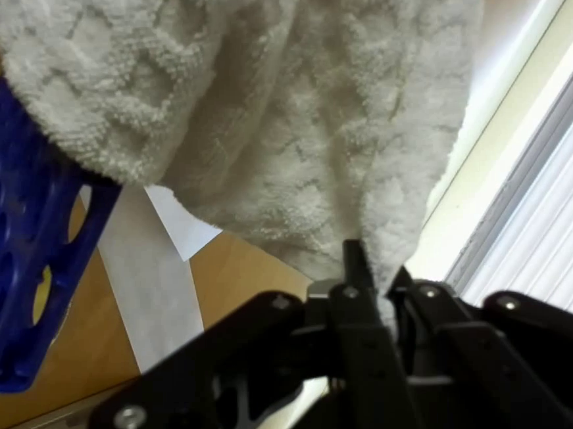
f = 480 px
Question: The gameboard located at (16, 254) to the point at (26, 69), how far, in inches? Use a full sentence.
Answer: Measured point to point, the gameboard located at (16, 254) and the point at (26, 69) are 2.5 in apart.

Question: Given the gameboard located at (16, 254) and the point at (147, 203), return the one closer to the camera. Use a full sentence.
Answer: Of the gameboard located at (16, 254) and the point at (147, 203), the camera is closer to the gameboard located at (16, 254).

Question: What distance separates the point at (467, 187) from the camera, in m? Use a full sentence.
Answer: From the viewpoint of this photo, the point at (467, 187) is 0.645 m away.

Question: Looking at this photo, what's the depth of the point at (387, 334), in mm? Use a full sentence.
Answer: The camera is separated from the point at (387, 334) by 101 mm.

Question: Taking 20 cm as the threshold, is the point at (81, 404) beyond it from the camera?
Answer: yes

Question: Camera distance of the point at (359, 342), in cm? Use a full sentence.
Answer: The distance between the lens and the point at (359, 342) is 9.8 cm.

